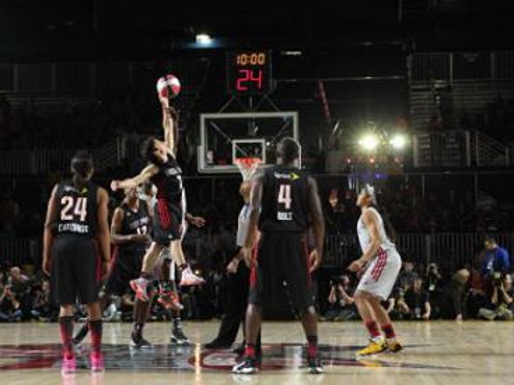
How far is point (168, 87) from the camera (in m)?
11.758
